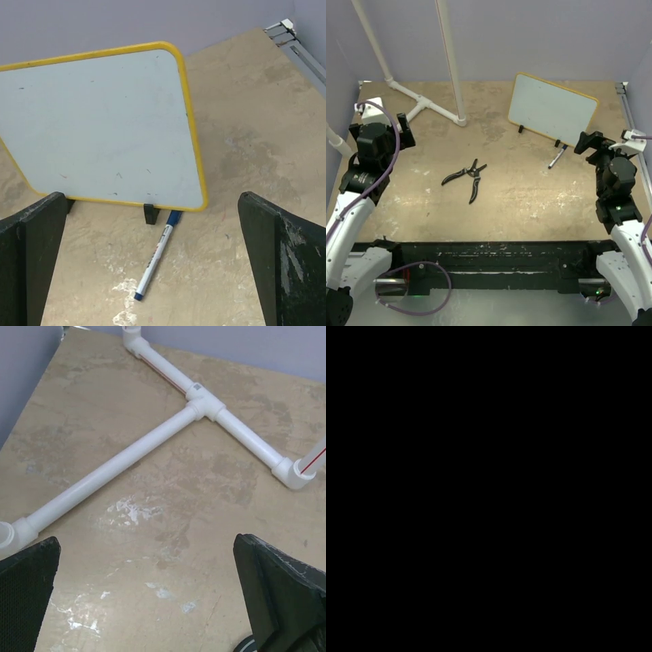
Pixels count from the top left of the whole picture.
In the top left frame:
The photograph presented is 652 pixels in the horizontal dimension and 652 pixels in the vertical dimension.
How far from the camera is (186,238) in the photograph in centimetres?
38.0

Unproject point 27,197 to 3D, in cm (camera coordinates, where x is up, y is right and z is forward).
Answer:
(-6.0, -23.9, 51.1)

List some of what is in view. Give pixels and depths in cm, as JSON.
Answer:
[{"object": "whiteboard", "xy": [93, 125], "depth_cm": 34.6}, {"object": "blue cap", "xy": [173, 218], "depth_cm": 39.3}]

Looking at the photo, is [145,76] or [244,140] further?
[244,140]

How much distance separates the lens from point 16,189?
53.1 cm

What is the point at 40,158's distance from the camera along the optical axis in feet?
1.365

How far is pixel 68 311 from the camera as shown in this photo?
369mm

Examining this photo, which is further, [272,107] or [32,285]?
[272,107]

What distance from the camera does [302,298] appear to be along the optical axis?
87mm

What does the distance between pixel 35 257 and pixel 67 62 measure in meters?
0.244

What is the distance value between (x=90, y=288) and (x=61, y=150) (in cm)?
18.6

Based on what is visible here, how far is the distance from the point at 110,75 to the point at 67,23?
0.302 meters

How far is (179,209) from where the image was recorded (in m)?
0.386

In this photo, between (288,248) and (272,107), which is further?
(272,107)

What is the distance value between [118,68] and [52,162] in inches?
7.58

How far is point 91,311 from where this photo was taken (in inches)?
14.20

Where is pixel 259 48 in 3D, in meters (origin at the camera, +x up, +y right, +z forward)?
(0.212, 0.178, 0.553)

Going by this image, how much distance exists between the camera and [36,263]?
10.8cm
